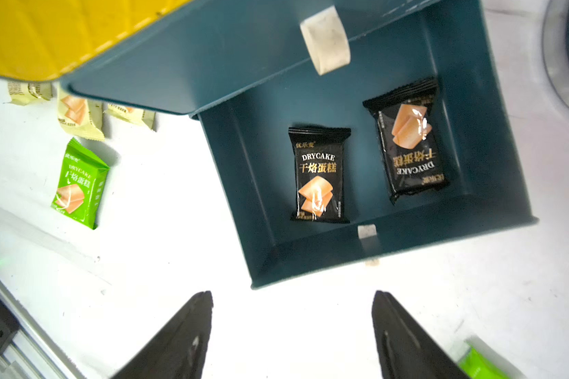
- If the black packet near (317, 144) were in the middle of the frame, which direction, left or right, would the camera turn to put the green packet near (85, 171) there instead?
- left
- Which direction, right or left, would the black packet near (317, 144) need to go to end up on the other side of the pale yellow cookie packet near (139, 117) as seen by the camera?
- left
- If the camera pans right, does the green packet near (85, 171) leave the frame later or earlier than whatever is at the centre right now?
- earlier
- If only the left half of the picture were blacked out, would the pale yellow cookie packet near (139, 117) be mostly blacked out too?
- yes
